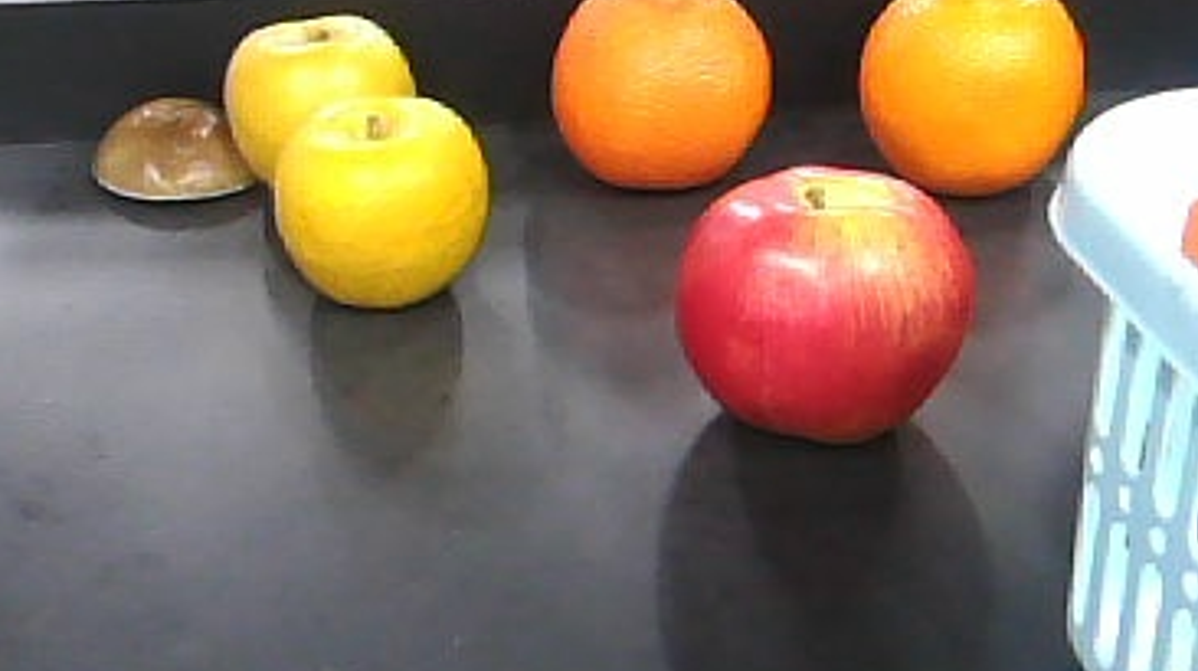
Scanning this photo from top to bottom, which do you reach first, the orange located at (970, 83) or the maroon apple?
the orange

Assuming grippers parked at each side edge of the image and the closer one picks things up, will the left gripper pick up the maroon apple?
no

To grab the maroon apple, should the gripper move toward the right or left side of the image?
right

